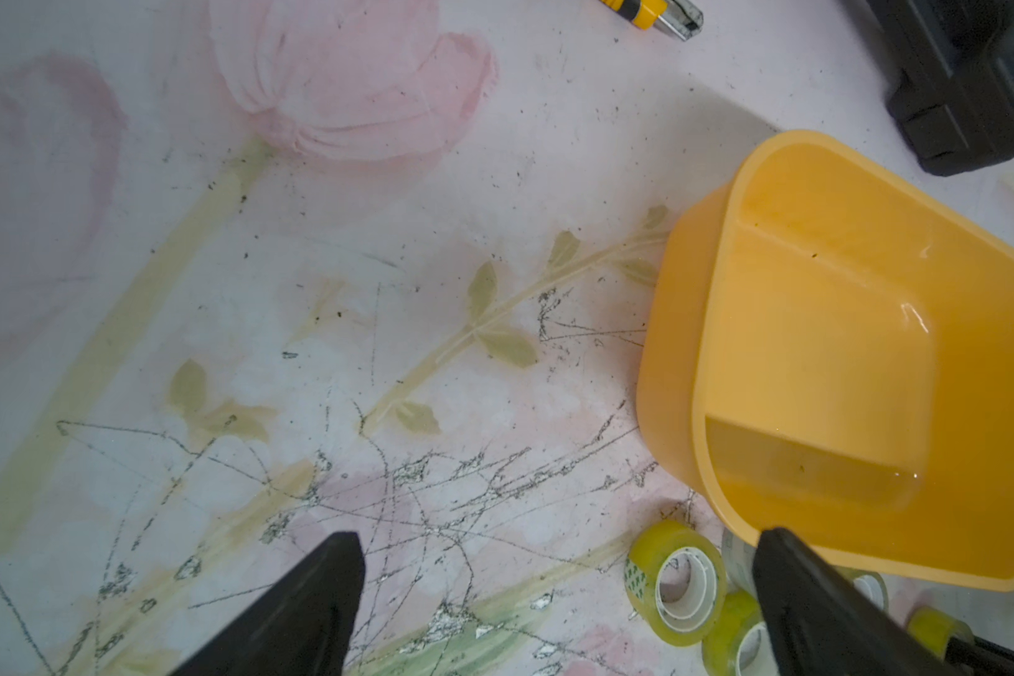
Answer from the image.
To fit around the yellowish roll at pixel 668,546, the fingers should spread 5.2 centimetres.
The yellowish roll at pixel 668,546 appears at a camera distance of 19.8 centimetres.
